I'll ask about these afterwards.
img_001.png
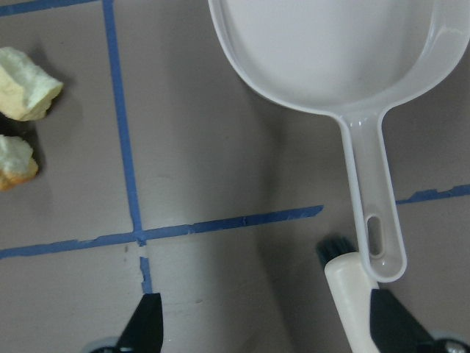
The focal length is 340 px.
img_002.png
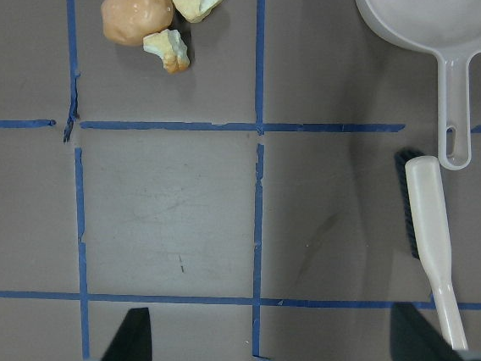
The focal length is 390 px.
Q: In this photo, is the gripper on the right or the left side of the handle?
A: Left.
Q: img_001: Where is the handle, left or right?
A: Right.
